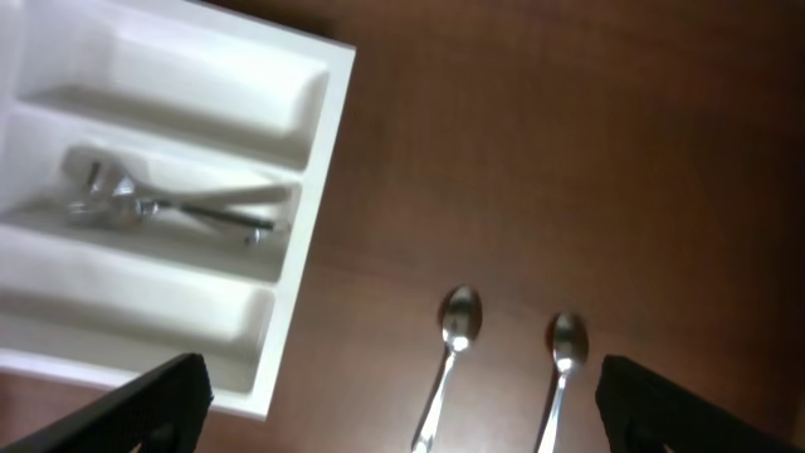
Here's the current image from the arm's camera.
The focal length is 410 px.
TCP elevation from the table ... 32.3 cm
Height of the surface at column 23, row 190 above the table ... 2.3 cm
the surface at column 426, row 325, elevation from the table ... 0.0 cm
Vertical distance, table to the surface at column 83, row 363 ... 5.2 cm
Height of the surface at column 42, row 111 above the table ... 4.4 cm
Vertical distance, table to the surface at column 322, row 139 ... 4.9 cm
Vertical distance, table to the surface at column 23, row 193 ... 2.2 cm
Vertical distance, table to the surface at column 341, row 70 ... 5.0 cm
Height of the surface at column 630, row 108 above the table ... 0.0 cm
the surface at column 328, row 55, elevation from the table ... 5.1 cm
